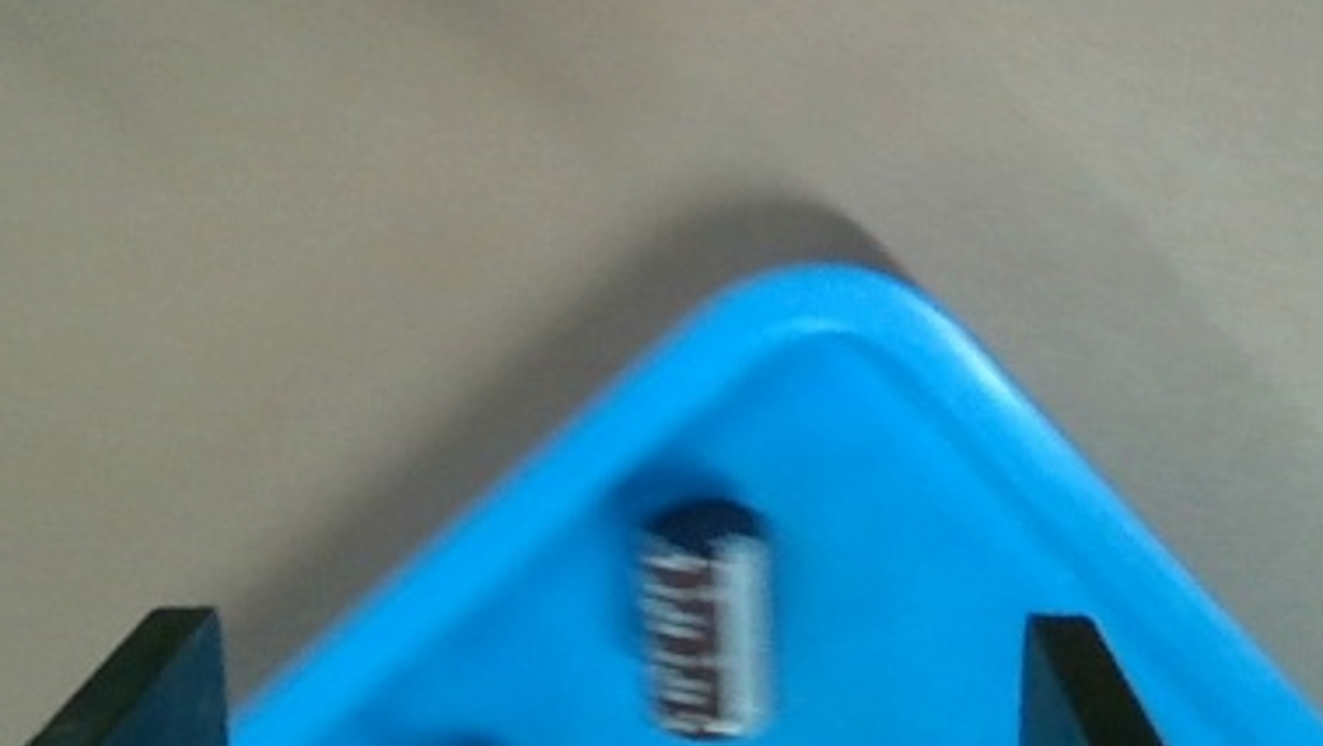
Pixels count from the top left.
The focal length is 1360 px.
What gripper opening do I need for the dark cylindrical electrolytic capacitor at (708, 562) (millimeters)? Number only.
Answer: 28
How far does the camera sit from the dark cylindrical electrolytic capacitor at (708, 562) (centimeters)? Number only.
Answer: 28.3
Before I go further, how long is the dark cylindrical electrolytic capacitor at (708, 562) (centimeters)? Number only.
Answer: 5.0
